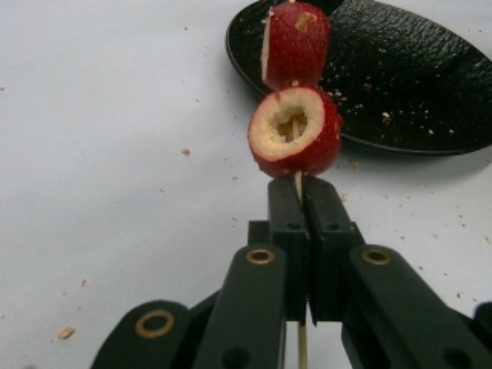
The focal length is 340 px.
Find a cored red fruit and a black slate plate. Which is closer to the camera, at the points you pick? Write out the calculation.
Cored red fruit: pixel (295, 149), depth: about 9.1 cm
Black slate plate: pixel (422, 94), depth: about 24.1 cm
Comparison: 9.1 < 24.1
Closer to the camera: cored red fruit
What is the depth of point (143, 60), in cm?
23.9
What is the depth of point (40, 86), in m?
0.207
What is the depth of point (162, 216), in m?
0.159
